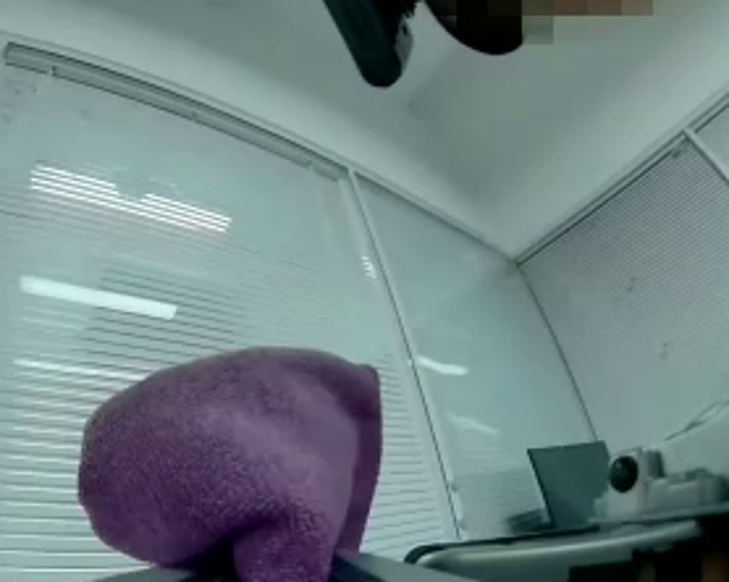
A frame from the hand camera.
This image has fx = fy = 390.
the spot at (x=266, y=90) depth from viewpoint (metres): 1.58
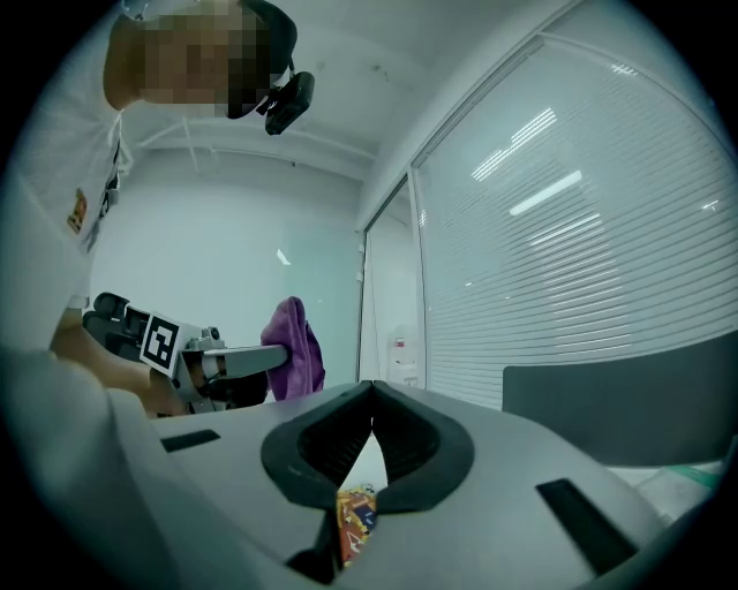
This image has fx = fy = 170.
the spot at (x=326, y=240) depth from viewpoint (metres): 1.80
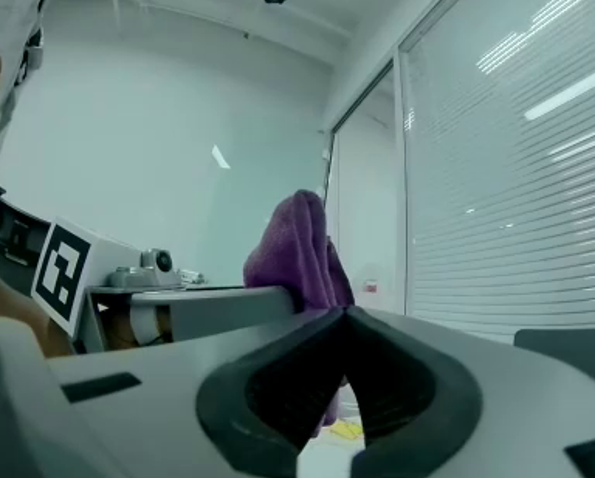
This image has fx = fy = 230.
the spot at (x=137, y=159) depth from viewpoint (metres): 1.52
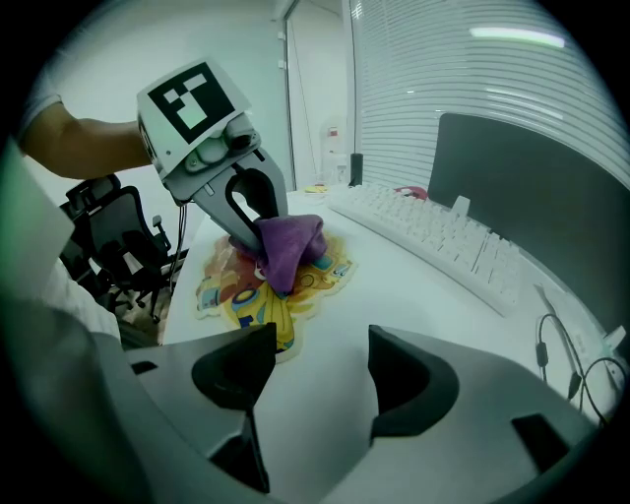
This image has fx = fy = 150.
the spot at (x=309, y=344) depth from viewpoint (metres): 0.11
